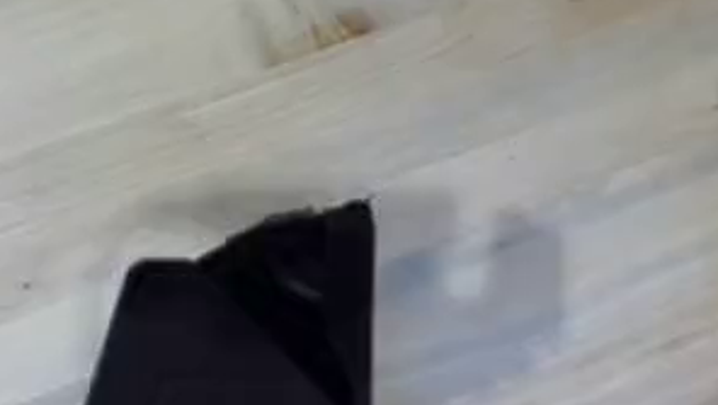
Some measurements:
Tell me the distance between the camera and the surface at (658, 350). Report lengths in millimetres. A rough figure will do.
Approximately 558 mm
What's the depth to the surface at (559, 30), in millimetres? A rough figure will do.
Approximately 562 mm
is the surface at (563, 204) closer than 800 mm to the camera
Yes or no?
Yes
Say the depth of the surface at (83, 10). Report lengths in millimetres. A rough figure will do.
Approximately 538 mm
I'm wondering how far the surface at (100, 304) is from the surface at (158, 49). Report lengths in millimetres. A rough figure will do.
Approximately 157 mm
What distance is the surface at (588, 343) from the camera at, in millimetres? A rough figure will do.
Approximately 554 mm
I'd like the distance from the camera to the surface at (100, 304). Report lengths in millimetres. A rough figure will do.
Approximately 531 mm
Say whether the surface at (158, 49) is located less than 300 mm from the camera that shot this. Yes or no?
No
